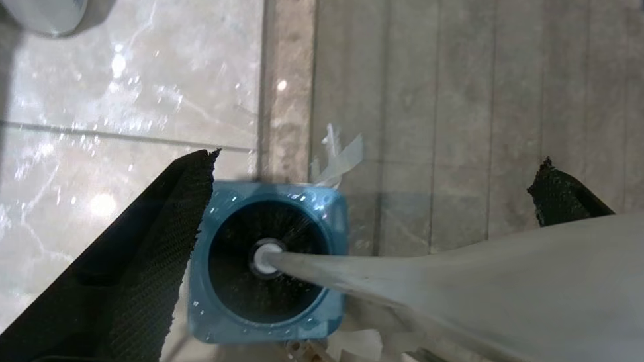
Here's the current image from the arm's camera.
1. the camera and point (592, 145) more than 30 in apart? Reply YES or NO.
NO
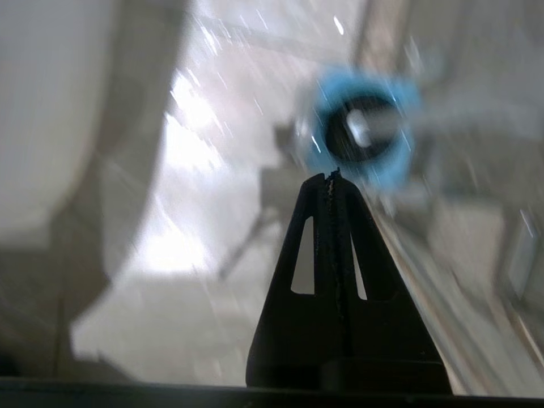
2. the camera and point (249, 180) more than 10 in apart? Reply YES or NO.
YES
